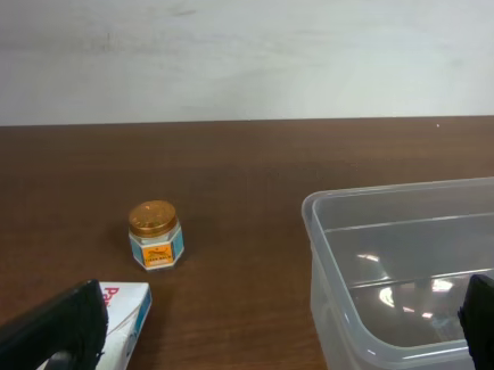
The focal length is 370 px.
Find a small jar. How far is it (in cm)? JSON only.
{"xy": [156, 235], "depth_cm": 30.5}
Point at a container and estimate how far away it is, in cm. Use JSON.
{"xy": [404, 238], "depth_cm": 29.6}
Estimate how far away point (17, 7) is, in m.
0.495
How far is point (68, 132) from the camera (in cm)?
55.6
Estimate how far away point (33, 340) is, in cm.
6.9
